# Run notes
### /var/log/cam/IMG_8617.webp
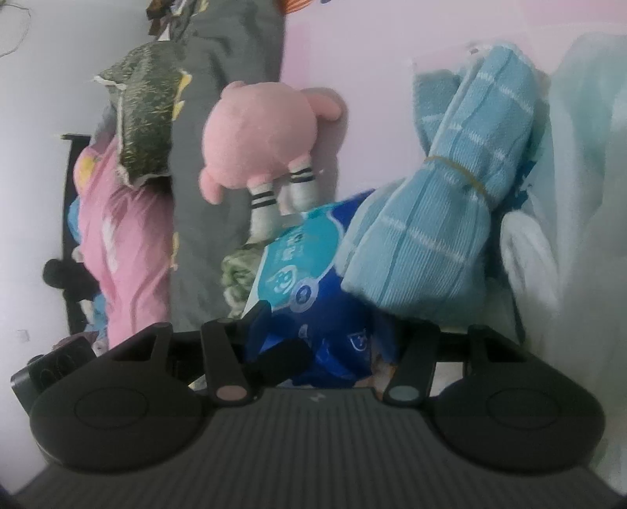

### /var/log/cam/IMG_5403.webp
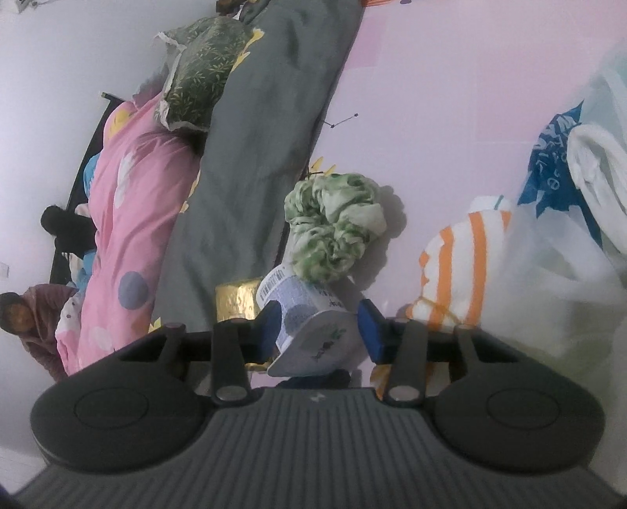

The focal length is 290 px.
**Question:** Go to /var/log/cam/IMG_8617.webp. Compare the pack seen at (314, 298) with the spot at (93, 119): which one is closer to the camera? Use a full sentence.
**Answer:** Of the pack seen at (314, 298) and the spot at (93, 119), the camera is closer to the pack seen at (314, 298).

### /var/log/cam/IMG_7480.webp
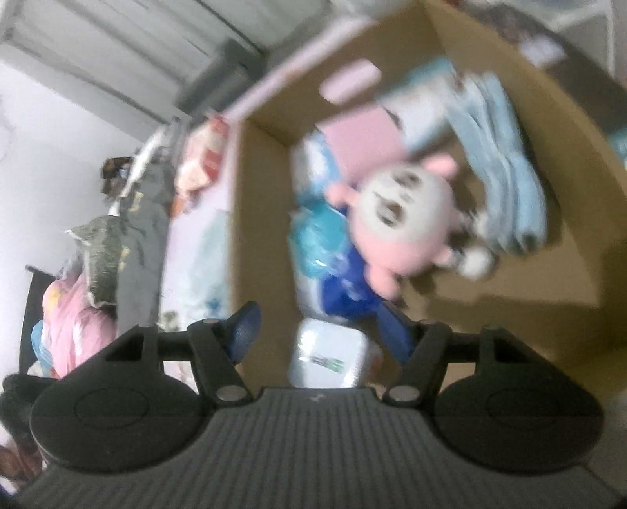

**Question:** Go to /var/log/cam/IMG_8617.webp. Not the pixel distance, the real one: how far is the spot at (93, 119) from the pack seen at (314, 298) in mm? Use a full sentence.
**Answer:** The spot at (93, 119) and the pack seen at (314, 298) are 2504mm apart.

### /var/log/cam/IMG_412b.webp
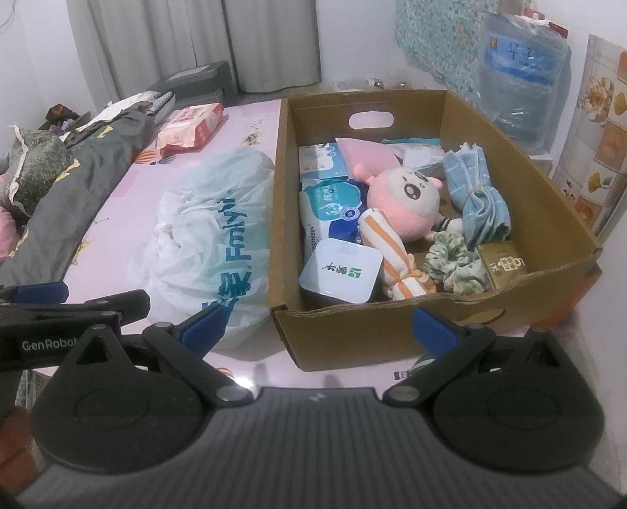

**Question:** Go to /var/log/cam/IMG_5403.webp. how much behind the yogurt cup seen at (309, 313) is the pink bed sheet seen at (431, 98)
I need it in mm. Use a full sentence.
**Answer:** The range offset of the pink bed sheet seen at (431, 98) beyond the yogurt cup seen at (309, 313) is 57mm.

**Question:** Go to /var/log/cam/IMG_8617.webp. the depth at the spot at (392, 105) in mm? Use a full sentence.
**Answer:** The spot at (392, 105) has a depth from the camera of 194mm.

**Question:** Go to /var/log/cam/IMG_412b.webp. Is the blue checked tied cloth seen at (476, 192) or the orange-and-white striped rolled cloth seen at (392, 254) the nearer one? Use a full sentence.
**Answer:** Of the orange-and-white striped rolled cloth seen at (392, 254) and the blue checked tied cloth seen at (476, 192), the one nearer the lens is the orange-and-white striped rolled cloth.

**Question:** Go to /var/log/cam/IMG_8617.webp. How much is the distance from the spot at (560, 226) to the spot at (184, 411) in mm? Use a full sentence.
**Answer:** In the real scene, the spot at (560, 226) and the spot at (184, 411) are separated by 117mm, point to point.

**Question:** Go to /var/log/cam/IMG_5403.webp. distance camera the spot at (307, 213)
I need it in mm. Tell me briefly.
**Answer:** The spot at (307, 213) appears at a camera distance of 215mm.

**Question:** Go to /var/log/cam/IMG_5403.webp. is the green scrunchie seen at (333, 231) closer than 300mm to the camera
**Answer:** Yes.

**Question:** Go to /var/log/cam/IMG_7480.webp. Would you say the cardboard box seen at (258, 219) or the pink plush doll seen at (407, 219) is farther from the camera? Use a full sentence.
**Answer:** Of the cardboard box seen at (258, 219) and the pink plush doll seen at (407, 219), the more remote from the camera is the cardboard box.

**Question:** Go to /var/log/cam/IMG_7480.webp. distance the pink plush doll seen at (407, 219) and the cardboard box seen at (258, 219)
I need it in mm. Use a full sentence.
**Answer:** The distance from the pink plush doll seen at (407, 219) to the cardboard box seen at (258, 219) is 149mm.

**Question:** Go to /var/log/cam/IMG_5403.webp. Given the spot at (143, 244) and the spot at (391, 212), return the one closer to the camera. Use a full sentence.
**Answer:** Of the spot at (143, 244) and the spot at (391, 212), the one in front from the camera's view is the spot at (391, 212).

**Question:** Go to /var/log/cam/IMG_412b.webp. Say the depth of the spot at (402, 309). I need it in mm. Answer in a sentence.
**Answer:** The camera's distance to the spot at (402, 309) comes out to 173mm.

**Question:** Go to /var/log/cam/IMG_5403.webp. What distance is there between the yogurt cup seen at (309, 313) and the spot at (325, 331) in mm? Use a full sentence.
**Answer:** The yogurt cup seen at (309, 313) and the spot at (325, 331) are 13mm apart.

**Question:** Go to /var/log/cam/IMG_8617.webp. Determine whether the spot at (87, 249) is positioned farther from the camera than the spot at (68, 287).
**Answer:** No.

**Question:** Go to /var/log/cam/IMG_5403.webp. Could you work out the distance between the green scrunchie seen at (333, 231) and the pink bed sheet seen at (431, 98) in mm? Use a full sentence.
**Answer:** In the real scene, the green scrunchie seen at (333, 231) and the pink bed sheet seen at (431, 98) are separated by 133mm, point to point.

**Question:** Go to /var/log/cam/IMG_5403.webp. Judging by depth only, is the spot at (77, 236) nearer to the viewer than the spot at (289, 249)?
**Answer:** No.

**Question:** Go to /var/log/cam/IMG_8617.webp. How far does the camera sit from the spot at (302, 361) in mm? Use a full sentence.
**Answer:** The distance between the lens and the spot at (302, 361) is 114mm.

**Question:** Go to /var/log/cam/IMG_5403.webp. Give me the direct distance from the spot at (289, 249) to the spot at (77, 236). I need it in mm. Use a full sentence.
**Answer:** The real-world distance between the spot at (289, 249) and the spot at (77, 236) is approximately 1463mm.

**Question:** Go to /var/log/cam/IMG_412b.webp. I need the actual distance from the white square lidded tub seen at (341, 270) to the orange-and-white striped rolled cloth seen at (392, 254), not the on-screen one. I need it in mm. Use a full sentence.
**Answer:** From the white square lidded tub seen at (341, 270) to the orange-and-white striped rolled cloth seen at (392, 254) it is 48mm.

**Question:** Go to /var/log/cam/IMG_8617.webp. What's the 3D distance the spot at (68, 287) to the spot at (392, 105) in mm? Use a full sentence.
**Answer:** The direct distance between the spot at (68, 287) and the spot at (392, 105) works out to 1672mm.

